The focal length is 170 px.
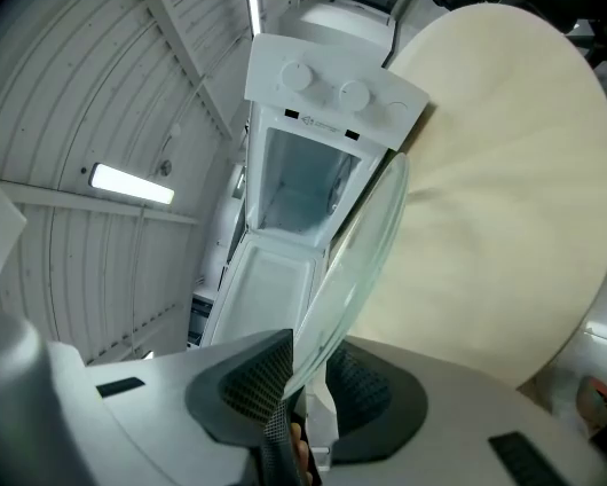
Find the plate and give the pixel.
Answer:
(360,249)

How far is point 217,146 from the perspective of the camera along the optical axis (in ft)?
10.38

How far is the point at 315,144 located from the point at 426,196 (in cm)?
43.3

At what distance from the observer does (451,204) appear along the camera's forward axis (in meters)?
0.14

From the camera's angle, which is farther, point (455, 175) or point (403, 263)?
point (403, 263)

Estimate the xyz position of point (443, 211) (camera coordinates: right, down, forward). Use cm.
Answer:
(14.4, -3.3, 14.7)

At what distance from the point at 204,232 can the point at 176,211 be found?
0.78 meters

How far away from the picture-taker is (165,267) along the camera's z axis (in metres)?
2.67

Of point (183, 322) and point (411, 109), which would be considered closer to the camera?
point (411, 109)

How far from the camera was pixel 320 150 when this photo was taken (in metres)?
0.52

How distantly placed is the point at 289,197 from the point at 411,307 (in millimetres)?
541

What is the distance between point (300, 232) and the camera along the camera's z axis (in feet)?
1.72

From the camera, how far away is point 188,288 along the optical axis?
3.30 m

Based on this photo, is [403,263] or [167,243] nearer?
[403,263]

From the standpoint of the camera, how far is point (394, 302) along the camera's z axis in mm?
187

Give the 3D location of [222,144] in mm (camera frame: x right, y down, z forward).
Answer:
(-1721, -2081, 3237)

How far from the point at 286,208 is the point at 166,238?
2.99m

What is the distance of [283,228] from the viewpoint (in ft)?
1.68
